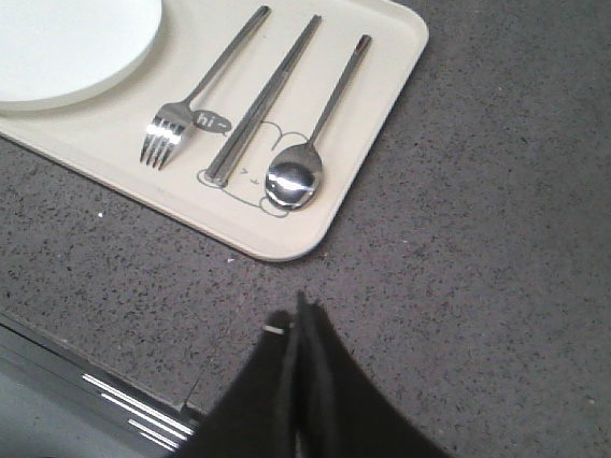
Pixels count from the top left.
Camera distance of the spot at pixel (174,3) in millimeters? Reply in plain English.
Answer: The distance between the lens and the spot at pixel (174,3) is 433 mm.
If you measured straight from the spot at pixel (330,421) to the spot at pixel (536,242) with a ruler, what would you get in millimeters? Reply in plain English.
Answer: The Euclidean distance from the spot at pixel (330,421) to the spot at pixel (536,242) measures 316 mm.
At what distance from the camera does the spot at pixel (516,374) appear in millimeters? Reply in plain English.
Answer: The spot at pixel (516,374) lies at roughly 308 mm from the camera.
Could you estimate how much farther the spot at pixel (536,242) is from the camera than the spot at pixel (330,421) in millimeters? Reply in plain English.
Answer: The spot at pixel (536,242) is more remote from the camera than the spot at pixel (330,421) by 280 mm.
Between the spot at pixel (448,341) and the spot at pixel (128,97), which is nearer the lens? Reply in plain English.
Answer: Of the spot at pixel (128,97) and the spot at pixel (448,341), the one in front from the camera's view is the spot at pixel (448,341).
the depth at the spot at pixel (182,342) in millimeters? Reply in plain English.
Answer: The camera is separated from the spot at pixel (182,342) by 298 mm.
